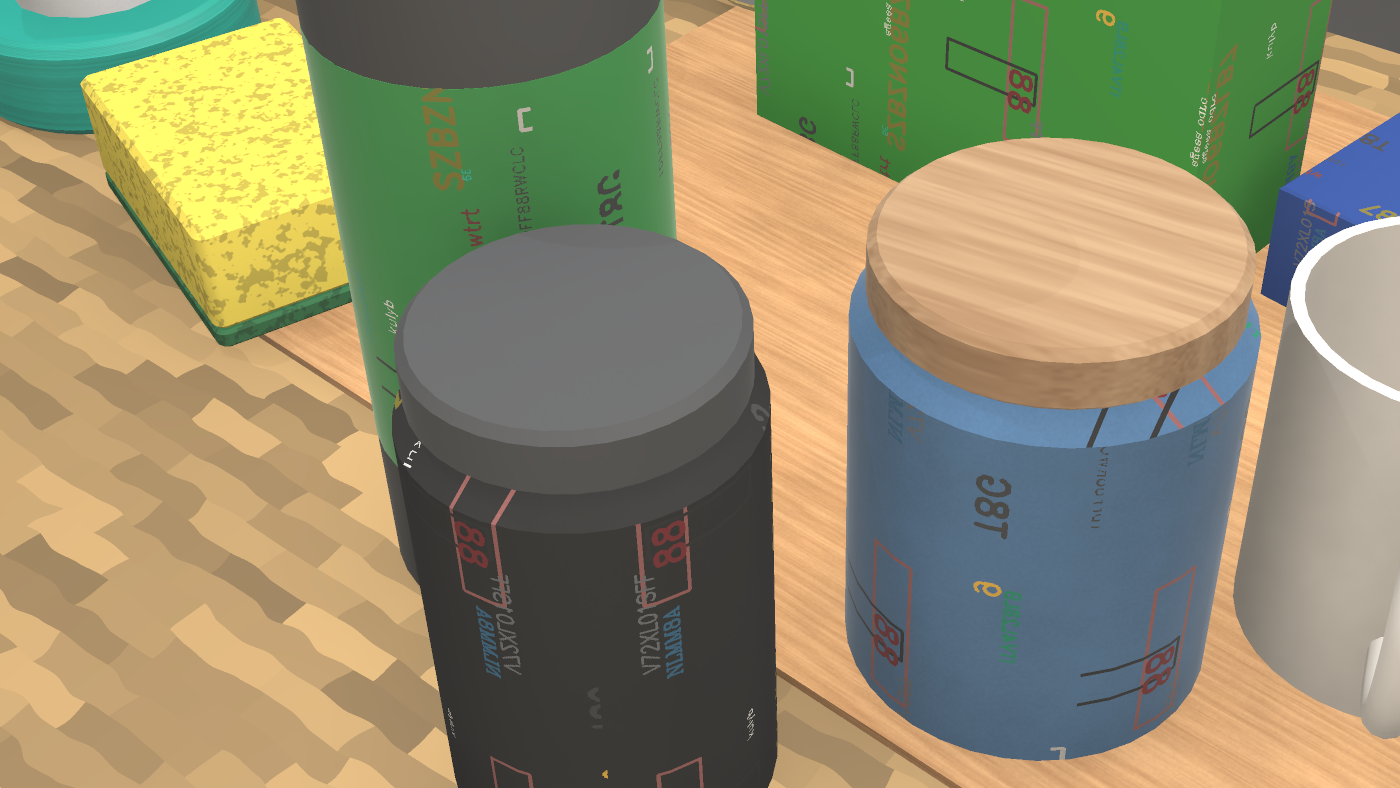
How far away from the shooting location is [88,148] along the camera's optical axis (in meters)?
0.657

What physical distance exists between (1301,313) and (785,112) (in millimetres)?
260

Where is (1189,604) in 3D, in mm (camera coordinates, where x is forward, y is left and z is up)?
(413, -104, -45)

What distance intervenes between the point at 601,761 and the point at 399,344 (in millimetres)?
94

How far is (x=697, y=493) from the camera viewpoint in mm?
353

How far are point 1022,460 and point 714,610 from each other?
0.066 m

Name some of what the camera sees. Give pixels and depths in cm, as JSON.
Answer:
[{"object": "sponge", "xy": [226, 176], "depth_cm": 56.0}]

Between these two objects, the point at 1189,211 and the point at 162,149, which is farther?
the point at 162,149

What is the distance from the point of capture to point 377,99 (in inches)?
15.14

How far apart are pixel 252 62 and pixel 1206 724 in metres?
0.355

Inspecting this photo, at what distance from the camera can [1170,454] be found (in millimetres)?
376

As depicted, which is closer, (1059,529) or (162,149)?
(1059,529)

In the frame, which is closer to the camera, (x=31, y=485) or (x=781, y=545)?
(x=781, y=545)

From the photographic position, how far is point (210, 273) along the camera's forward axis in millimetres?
546

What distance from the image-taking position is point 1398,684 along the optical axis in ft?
1.252

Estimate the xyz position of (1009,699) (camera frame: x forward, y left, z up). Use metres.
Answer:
(0.416, -0.066, -0.065)

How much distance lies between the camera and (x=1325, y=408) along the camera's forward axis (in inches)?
15.89

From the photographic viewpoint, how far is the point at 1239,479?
1.652 ft
